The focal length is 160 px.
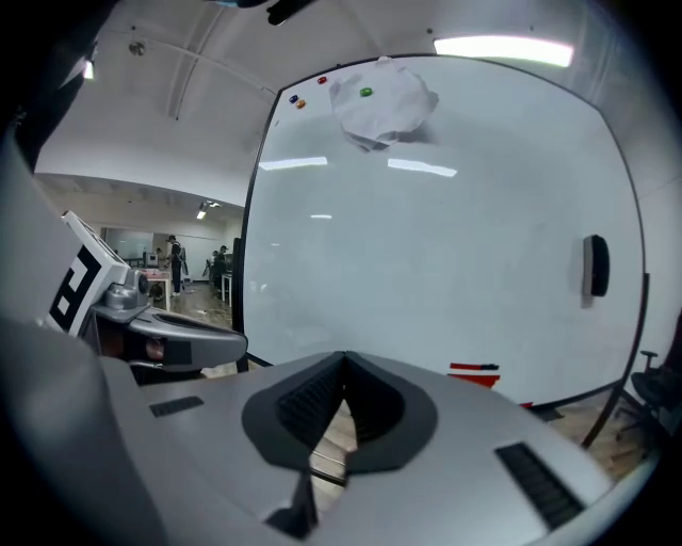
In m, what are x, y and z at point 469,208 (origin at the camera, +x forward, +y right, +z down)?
(0.212, 0.202, -0.105)

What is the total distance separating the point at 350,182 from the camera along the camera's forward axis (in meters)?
0.281

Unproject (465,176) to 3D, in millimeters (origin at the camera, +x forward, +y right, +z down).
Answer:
(211, 204, -164)

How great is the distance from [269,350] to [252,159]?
11.691ft

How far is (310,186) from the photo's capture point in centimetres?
31.0

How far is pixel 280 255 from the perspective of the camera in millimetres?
333

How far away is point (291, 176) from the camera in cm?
32.8

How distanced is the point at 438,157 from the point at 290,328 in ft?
1.440

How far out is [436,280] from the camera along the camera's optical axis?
0.761ft

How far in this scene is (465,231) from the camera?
21.6 centimetres

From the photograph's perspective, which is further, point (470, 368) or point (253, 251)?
point (253, 251)

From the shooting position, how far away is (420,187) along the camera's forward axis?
23.9 centimetres

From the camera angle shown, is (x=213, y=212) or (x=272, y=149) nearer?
(x=272, y=149)

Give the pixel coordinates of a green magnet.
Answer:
(367, 94)

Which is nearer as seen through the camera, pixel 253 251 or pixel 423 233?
pixel 423 233

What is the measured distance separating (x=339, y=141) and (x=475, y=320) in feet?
1.392

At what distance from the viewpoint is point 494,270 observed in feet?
0.653

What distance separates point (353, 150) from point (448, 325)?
14.31 inches
